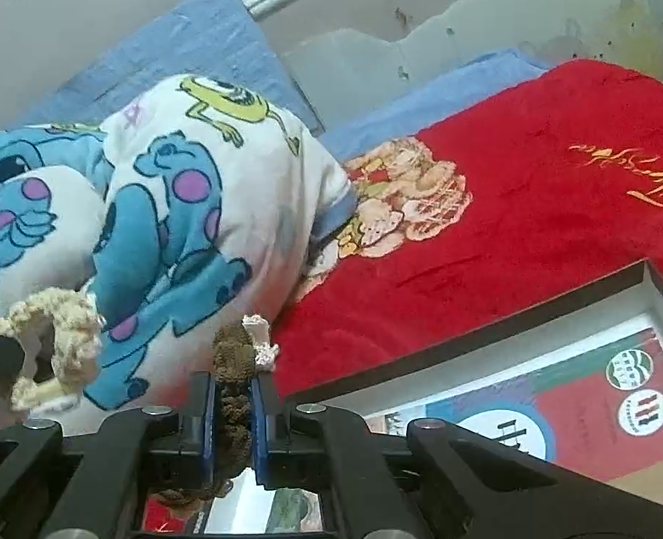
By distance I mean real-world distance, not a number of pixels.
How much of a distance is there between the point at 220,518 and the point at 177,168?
0.31 metres

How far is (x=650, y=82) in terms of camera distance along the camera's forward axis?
1.891ft

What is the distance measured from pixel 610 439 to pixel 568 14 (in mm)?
1209

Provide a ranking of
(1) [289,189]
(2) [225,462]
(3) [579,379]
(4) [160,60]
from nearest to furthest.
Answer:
1. (2) [225,462]
2. (3) [579,379]
3. (1) [289,189]
4. (4) [160,60]

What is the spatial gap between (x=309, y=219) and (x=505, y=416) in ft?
1.16

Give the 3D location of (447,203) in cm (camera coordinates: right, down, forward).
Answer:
(12.4, -6.8, 56.5)

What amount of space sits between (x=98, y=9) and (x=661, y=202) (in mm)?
1155

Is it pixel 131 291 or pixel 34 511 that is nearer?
pixel 34 511

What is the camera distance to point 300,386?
447 mm

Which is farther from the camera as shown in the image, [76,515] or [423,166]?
[423,166]

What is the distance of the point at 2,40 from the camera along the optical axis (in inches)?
40.61

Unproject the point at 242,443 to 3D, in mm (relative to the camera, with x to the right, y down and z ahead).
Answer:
(-19, 40, 119)

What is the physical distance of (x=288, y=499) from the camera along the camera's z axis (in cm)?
34.0

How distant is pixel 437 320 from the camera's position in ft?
1.41

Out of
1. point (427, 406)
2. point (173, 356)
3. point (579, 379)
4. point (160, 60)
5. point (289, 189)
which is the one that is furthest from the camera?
point (160, 60)

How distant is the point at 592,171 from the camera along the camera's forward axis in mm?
465

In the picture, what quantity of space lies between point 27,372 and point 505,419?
265 millimetres

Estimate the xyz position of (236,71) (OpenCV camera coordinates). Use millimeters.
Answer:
(-198, -437, 1126)

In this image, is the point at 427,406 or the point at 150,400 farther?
the point at 150,400

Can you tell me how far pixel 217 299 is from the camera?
47.5cm

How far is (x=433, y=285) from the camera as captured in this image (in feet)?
1.53

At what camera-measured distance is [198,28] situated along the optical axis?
1081 millimetres

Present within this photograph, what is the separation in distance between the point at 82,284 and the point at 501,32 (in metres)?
1.08
